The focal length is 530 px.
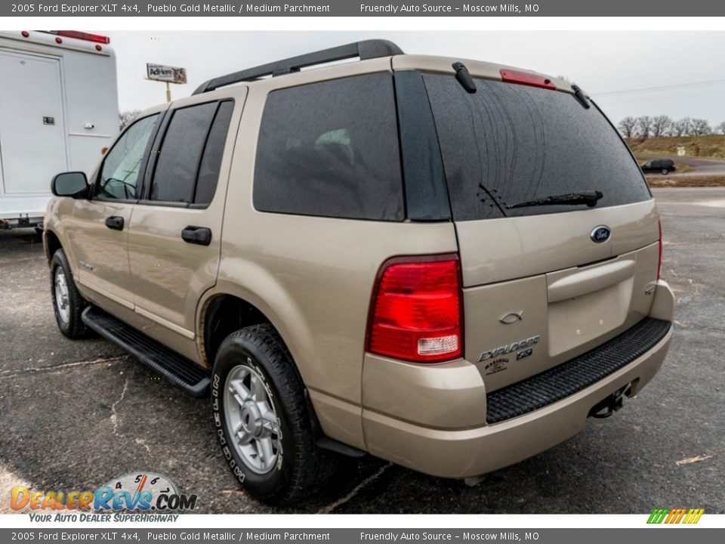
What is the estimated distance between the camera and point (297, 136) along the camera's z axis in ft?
7.74

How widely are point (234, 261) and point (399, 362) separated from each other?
101 cm

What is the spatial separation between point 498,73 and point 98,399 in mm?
3202

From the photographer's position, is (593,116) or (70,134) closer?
(593,116)

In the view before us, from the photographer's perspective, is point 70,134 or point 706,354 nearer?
point 706,354

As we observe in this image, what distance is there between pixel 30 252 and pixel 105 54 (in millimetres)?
3563

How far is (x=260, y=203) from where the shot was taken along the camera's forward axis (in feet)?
7.99

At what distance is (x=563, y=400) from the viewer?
2.09 m

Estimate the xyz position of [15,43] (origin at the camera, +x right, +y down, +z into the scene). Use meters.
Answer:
(-5.14, -3.38, 7.90)

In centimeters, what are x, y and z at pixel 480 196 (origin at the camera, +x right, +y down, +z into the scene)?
(44, -28, 200)

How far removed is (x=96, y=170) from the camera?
4.13 metres

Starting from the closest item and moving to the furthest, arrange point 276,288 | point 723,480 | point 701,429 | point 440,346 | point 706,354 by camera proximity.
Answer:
point 440,346 → point 276,288 → point 723,480 → point 701,429 → point 706,354

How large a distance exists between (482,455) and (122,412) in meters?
2.51

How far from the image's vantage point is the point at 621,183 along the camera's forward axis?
270 centimetres

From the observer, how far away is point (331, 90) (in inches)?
89.0

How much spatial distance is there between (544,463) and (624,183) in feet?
4.97

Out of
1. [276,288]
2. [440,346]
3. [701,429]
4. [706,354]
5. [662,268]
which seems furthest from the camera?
[662,268]

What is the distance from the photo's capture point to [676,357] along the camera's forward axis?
4.29 meters

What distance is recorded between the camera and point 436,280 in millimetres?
1839

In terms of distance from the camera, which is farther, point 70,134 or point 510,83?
point 70,134

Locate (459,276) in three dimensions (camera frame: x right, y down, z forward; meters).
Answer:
(0.34, 0.01, 1.86)

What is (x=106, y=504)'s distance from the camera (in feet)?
8.31

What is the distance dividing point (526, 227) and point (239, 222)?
1291mm
